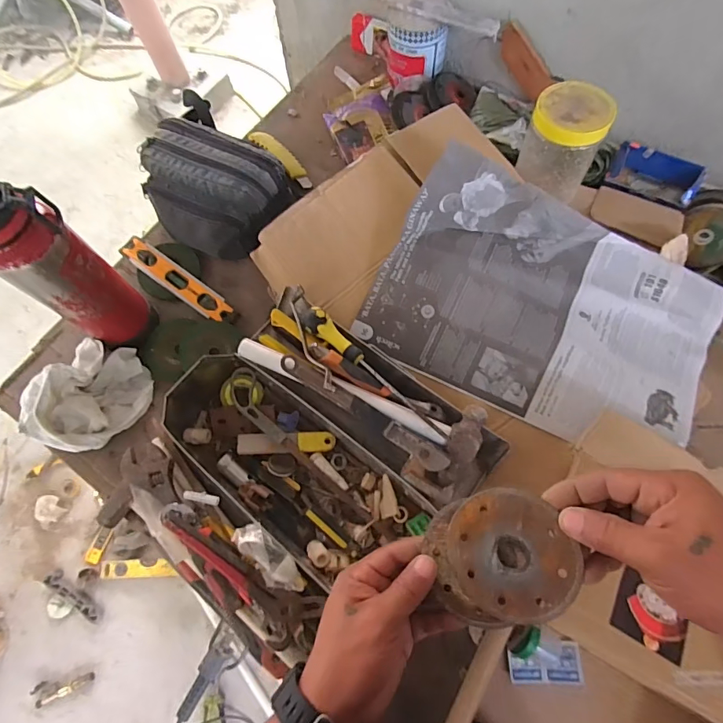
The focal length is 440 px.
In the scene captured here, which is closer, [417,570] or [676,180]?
[417,570]

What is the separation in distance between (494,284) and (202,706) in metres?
1.328

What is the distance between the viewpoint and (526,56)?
77.7cm

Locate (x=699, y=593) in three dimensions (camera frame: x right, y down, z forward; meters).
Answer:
(0.184, 0.126, 0.239)

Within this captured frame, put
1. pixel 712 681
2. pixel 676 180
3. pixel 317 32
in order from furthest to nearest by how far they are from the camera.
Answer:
1. pixel 317 32
2. pixel 676 180
3. pixel 712 681

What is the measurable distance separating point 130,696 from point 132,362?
1.179 m

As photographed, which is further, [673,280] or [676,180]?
[676,180]

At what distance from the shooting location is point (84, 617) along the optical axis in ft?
4.446

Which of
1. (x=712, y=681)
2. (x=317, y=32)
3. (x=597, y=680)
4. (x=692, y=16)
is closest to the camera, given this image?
(x=712, y=681)

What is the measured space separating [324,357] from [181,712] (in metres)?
1.163

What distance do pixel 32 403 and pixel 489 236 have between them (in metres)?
0.668

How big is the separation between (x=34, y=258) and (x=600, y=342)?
69.0 centimetres

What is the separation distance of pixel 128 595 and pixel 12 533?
457 mm

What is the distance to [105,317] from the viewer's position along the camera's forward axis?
1.922 feet

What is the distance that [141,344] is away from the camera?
67.5 cm

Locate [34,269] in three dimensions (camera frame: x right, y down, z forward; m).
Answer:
(-0.356, -0.099, 0.477)

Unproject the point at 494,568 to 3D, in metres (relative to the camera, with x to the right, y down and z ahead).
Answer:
(0.098, 0.152, 0.322)

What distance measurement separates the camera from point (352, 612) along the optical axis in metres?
0.313

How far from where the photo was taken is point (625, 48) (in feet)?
2.276

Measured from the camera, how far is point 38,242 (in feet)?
1.511

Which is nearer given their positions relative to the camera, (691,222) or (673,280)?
(673,280)

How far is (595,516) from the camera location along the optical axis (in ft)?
0.942

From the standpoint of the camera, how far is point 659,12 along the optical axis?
64.0 centimetres
